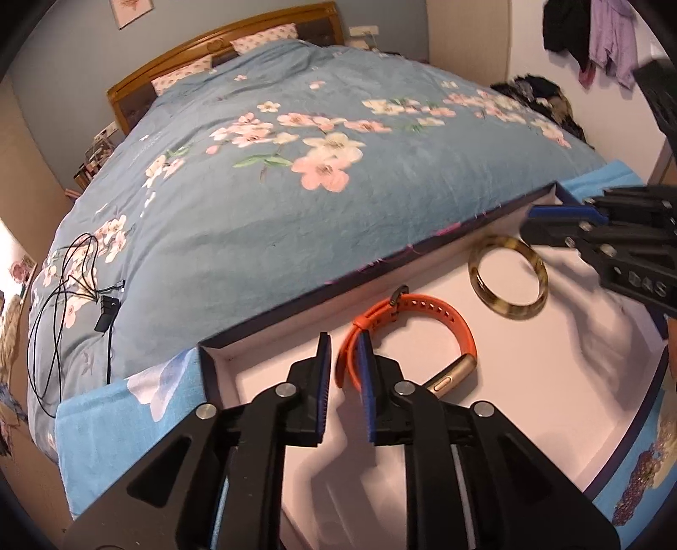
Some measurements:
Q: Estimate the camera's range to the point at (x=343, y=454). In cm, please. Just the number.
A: 11.0
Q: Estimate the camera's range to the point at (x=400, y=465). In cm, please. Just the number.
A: 10.3
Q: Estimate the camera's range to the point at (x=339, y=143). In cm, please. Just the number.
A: 37.9
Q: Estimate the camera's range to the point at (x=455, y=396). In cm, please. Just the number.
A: 11.9
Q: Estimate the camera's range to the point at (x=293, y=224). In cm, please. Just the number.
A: 29.6
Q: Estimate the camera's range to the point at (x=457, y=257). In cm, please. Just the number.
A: 16.5
